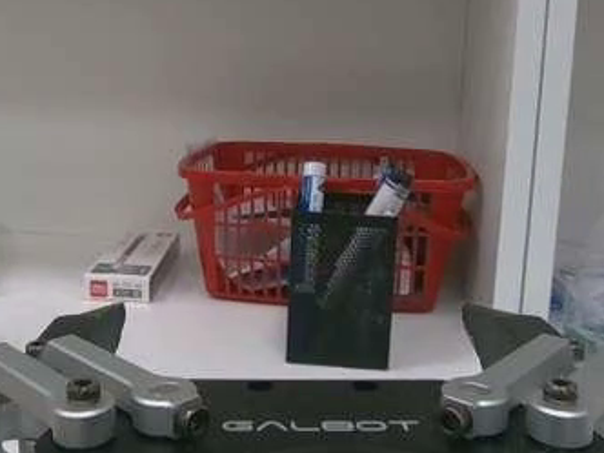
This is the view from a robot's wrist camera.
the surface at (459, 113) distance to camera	0.72 m.
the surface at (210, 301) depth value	0.62 m.
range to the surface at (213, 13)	0.71 m.
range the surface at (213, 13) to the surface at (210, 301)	0.30 m.
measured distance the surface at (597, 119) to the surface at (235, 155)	0.36 m.
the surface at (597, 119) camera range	0.72 m.
